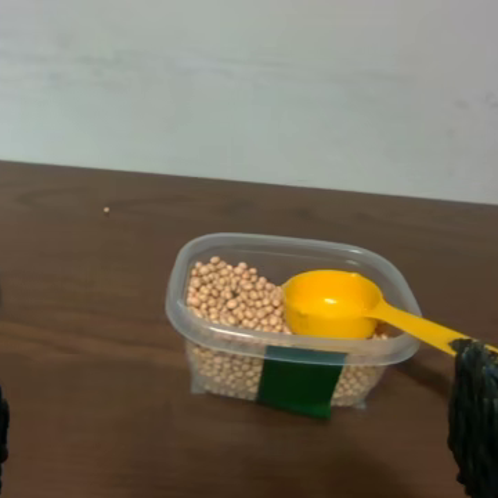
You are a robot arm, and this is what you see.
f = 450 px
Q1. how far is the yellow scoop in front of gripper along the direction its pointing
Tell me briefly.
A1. About 190 millimetres, forward only.

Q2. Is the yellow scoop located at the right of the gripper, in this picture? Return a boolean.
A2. true

